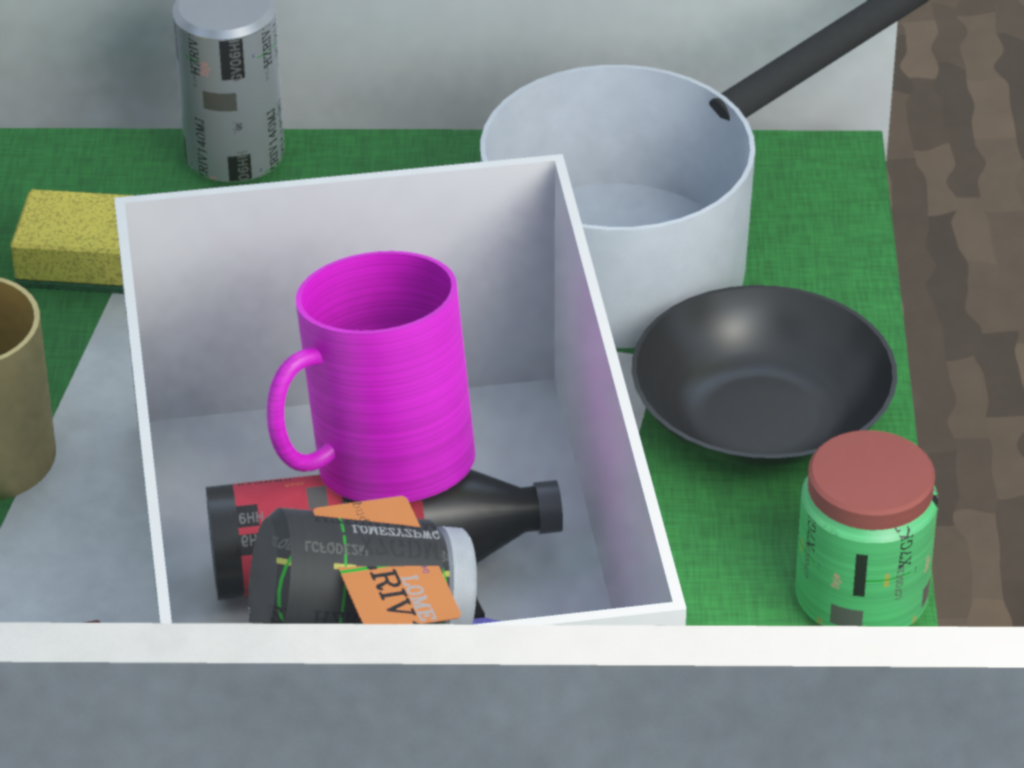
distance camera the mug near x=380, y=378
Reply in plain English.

The mug near x=380, y=378 has a depth from the camera of 1.89m.

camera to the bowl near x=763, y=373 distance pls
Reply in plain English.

The distance between the lens and the bowl near x=763, y=373 is 2.13m.

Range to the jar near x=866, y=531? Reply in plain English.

The z-distance from the camera to the jar near x=866, y=531 is 1.90m.

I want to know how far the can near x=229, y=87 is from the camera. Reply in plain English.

The distance between the lens and the can near x=229, y=87 is 2.22m.

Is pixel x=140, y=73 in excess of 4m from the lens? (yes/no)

no

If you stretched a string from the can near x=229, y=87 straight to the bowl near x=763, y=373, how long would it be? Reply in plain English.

As the crow flies, the can near x=229, y=87 to the bowl near x=763, y=373 is 0.39m.

